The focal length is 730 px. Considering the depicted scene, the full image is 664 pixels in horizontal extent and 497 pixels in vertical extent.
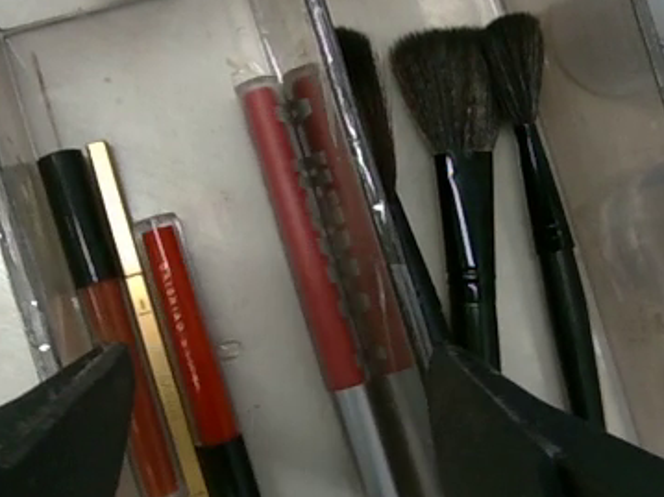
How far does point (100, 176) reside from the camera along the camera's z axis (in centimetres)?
20.2

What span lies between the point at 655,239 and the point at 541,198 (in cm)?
3.6

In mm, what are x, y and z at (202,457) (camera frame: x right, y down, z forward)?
(-36, 59, 202)

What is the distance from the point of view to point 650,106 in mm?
192

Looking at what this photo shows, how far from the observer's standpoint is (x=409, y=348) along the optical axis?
6.72 inches

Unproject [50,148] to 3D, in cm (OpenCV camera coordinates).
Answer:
(-8.0, -2.9, 20.3)

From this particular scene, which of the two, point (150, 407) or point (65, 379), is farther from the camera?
point (150, 407)

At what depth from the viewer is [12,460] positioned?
8.4cm

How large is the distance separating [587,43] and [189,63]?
0.114m

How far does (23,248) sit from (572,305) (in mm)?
161

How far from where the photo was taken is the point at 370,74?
0.205 metres

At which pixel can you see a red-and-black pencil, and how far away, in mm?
[206,394], 201 mm

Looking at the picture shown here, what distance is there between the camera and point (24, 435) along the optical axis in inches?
3.59

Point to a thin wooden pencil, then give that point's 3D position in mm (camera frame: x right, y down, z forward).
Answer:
[193,460], at (-39, 60, 203)

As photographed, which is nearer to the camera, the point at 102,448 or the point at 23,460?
the point at 23,460

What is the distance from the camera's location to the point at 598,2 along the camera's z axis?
0.198 meters

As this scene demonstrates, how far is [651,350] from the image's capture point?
22.4 cm

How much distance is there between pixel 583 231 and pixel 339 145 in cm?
10.0

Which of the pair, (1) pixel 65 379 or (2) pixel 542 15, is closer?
(1) pixel 65 379
